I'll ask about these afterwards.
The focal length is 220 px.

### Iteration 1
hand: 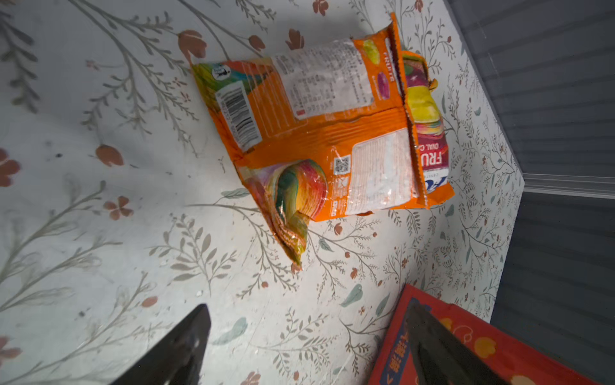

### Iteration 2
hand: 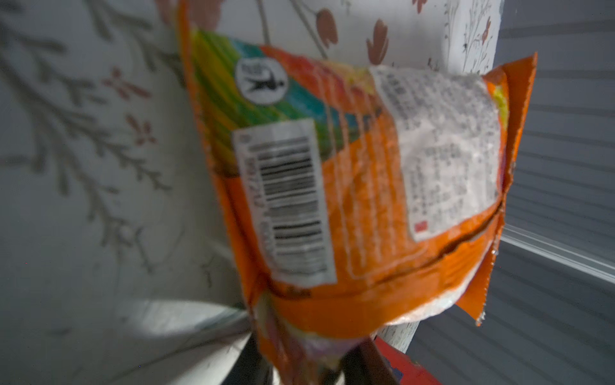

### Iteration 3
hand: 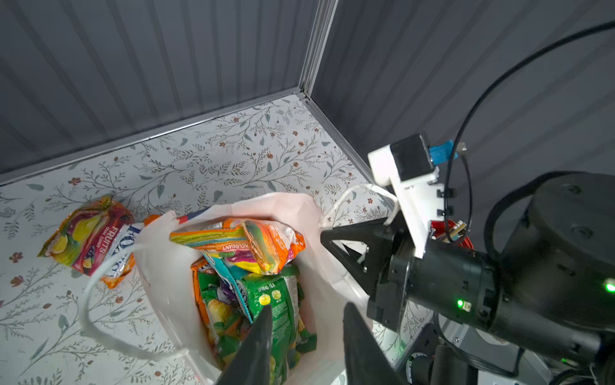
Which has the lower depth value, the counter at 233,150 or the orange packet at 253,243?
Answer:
The orange packet
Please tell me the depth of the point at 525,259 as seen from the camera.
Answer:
Approx. 4.8 inches
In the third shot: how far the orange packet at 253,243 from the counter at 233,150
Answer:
Approx. 15.6 inches
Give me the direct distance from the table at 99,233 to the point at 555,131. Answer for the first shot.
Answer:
Approx. 28.6 inches
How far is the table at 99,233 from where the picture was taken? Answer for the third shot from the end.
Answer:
Approx. 4.5 inches
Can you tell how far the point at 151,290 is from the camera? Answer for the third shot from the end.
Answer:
Approx. 5.1 inches
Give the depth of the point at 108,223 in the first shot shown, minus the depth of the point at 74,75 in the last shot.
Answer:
-10.8 inches
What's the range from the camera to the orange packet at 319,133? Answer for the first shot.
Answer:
Approx. 5.0 inches
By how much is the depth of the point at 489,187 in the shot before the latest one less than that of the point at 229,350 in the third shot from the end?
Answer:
3.5 inches
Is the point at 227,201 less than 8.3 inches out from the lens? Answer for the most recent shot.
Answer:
No
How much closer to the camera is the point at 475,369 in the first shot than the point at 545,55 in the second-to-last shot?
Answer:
7.8 inches
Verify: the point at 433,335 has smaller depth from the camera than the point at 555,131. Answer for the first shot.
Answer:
Yes
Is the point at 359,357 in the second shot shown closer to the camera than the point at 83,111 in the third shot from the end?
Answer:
Yes
